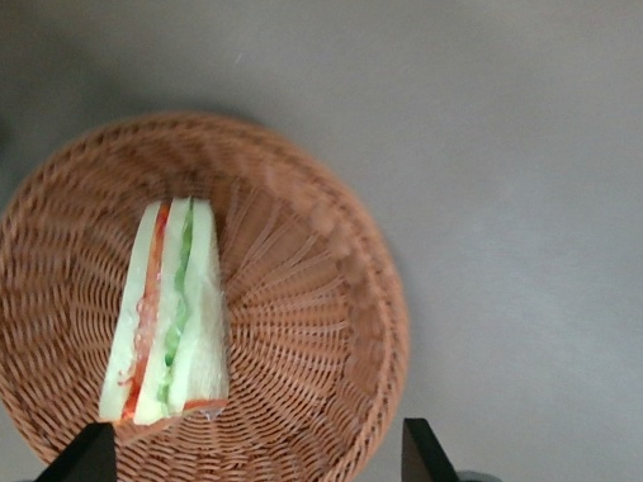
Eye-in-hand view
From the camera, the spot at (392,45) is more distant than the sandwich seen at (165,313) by 59 mm.
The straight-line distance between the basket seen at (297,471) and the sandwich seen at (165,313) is 161 mm.
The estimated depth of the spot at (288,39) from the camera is 347 mm.
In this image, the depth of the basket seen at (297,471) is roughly 351 mm.
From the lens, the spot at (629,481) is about 364 mm away.
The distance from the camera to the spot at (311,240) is 347 mm.
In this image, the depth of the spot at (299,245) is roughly 348 mm.
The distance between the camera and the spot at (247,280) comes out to 355 mm.
